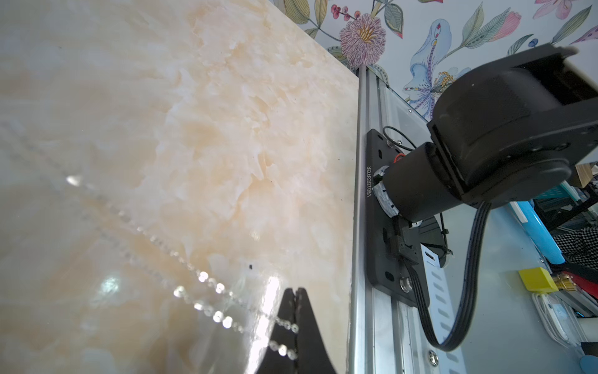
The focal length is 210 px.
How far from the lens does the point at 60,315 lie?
83 mm

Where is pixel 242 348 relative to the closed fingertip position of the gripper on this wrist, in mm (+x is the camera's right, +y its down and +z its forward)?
(-28, 31, 14)

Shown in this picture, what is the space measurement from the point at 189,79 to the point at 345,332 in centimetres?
21.6

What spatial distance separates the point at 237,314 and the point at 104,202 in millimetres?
88

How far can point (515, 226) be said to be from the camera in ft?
1.54

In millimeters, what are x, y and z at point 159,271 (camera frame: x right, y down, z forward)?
(-69, 42, 106)

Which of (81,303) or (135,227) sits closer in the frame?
(81,303)

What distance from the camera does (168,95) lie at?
0.510ft

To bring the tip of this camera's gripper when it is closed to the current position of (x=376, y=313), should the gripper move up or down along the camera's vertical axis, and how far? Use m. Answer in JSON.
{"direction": "down", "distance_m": 0.047}

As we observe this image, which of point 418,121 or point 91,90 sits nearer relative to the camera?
point 91,90

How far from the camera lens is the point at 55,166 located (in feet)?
0.34

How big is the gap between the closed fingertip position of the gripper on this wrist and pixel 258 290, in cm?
4.0

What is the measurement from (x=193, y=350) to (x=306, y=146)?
168 millimetres

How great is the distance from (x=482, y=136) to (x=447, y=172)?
43 mm

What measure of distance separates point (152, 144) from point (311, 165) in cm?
12.7

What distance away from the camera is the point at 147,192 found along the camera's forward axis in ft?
0.39

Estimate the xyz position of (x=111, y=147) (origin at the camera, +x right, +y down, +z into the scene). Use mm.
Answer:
(-106, -19, 120)

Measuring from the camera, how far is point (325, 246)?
16.8cm

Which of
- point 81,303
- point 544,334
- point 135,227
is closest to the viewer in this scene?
point 81,303

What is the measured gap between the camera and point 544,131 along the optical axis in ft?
0.41

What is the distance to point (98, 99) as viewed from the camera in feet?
0.42

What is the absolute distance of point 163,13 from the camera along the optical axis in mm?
193

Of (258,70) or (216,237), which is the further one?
(258,70)

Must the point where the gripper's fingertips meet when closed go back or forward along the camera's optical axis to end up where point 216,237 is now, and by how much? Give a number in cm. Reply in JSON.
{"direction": "forward", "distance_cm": 3.2}

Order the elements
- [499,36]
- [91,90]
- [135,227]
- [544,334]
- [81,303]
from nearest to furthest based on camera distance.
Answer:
1. [81,303]
2. [135,227]
3. [91,90]
4. [544,334]
5. [499,36]

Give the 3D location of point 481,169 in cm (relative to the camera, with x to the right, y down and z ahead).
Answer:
(12.7, -0.8, 14.3)

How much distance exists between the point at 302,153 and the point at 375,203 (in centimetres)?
8.9
